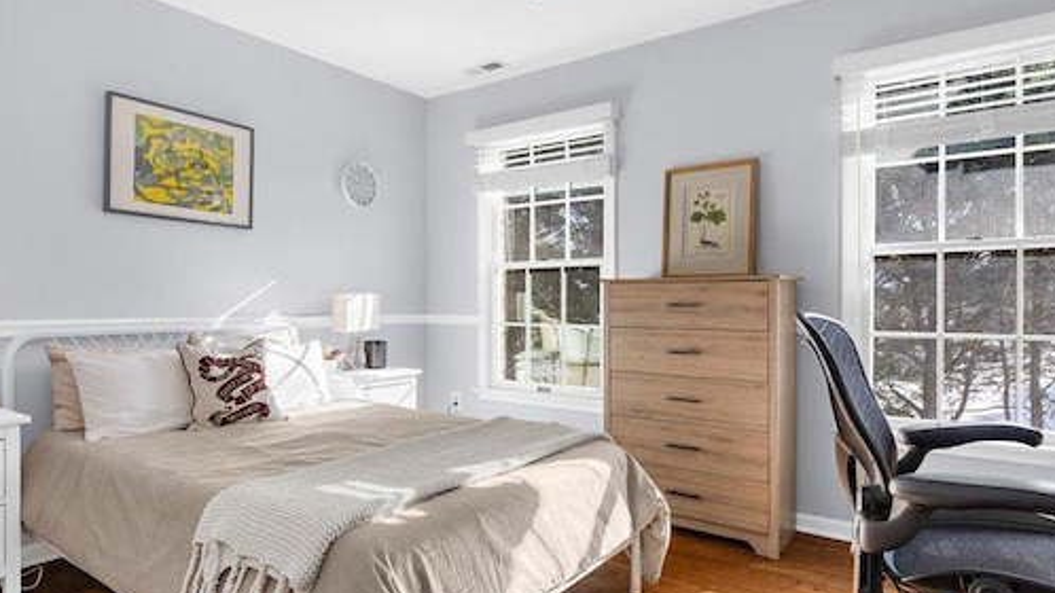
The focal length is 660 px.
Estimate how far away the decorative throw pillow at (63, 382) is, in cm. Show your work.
Endpoints: (62, 345), (69, 432)
Real size ~ 36.5 cm
Size in pixels = sqrt((69 - 62)**2 + (432 - 345)**2) = 87 px
Depth = focal length * real size / size in pixels = 660 * 36.5 / 87 = 276.9 cm
